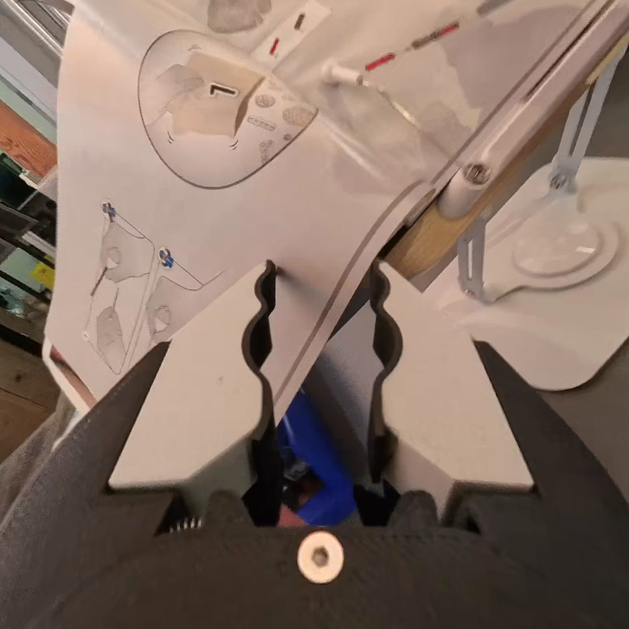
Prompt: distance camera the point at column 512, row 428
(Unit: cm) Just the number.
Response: 7.1

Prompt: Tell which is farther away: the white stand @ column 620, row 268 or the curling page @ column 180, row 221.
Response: white stand

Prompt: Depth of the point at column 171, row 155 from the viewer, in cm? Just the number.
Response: 16.7

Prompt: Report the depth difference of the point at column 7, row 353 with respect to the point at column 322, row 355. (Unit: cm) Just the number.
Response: 249.1

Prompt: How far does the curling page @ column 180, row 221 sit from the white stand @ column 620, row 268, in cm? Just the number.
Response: 31.6

